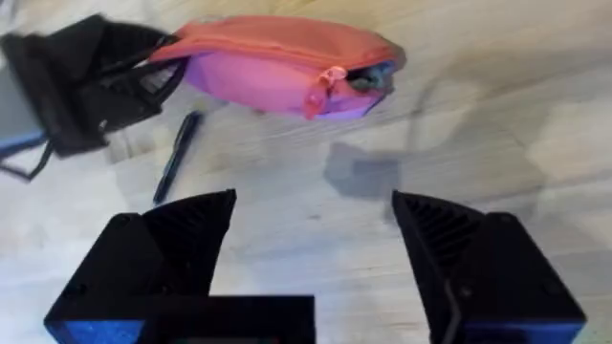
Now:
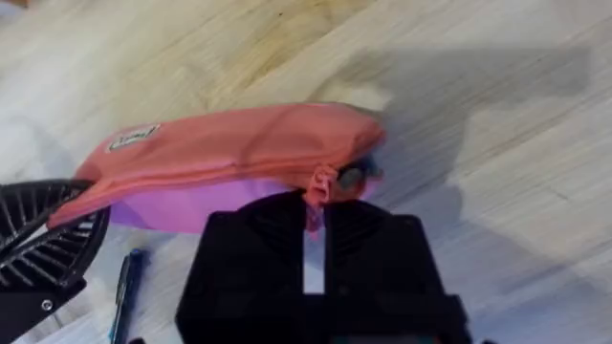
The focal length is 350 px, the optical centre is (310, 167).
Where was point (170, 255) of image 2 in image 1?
[218, 121]
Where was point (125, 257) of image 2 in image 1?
[187, 116]
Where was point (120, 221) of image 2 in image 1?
[190, 80]
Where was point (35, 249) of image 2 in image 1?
[140, 74]
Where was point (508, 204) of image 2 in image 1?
[476, 139]
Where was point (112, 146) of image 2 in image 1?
[202, 20]
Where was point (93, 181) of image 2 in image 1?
[183, 38]
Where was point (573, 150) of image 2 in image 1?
[539, 109]
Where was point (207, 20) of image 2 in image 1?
out of view
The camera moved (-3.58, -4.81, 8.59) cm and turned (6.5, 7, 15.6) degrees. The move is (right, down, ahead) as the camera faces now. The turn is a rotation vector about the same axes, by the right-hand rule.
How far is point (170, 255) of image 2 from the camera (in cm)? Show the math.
Same point in image 1: (218, 121)
Lens distortion: small
Without the rotation = (218, 121) rotated by (-6.5, -7, -15.6) degrees = (167, 193)
Shift in y = 193 - 255 = -62 px
Pixels from centre = 193 - 167 = 26 px
Depth = (focal length × move down - pixels from centre × move ahead) / shift = (350 × (-4.81) - 26 × 8.59) / (-62) = (-1683.5 - 223.34) / (-62) = -1906.84 / (-62) = 30.8 cm
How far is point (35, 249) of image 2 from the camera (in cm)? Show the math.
Same point in image 1: (140, 74)
Lens distortion: small
Without the rotation = (140, 74) rotated by (-6.5, -7, -15.6) degrees = (72, 167)
Shift in y = 167 - 249 = -82 px
Pixels from centre = 167 - 167 = 0 px
Depth = (focal length × move down - pixels from centre × move ahead) / shift = (350 × (-4.81) - 0 × 8.59) / (-82) = (-1683.5 - 0) / (-82) = -1683.5 / (-82) = 20.5 cm
